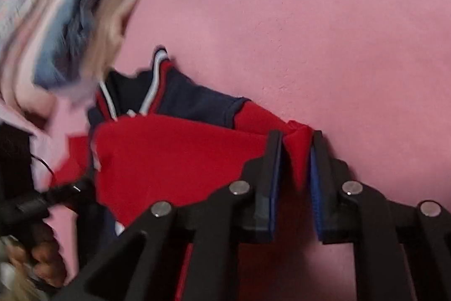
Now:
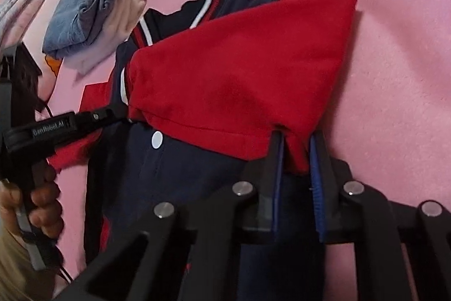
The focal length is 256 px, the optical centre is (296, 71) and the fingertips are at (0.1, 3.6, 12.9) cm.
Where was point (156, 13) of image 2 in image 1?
[117, 76]
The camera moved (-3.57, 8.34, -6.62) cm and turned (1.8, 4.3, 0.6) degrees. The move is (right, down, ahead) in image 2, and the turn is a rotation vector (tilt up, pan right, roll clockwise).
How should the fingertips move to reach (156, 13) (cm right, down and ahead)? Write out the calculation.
Same point in image 1: (117, 76)
Lens distortion: too large to triangulate
Depth ≈ 27.5 cm
Right of the camera ≈ -17.2 cm
Down from the camera ≈ -7.1 cm
Offset = (right, down, depth) − fingertips = (-17.2, -7.1, 27.5) − (0.1, 3.6, 12.9) = (-17.3, -10.7, 14.6) cm
Between the fingers? no
